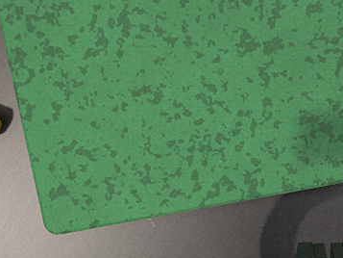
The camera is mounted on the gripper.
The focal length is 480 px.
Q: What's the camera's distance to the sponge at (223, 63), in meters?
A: 0.11 m
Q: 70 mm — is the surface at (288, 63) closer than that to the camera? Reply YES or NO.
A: NO
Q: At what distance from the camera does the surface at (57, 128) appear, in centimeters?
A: 12 cm
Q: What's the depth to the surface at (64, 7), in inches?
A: 4 in
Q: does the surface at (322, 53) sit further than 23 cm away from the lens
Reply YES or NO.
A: NO
